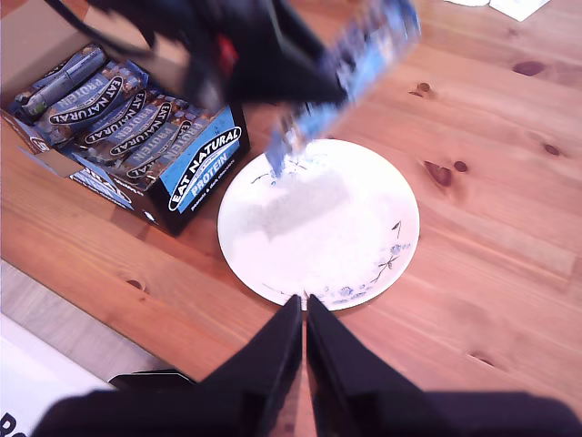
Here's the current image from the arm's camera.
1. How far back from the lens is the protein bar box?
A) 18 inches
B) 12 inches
A) 18 inches
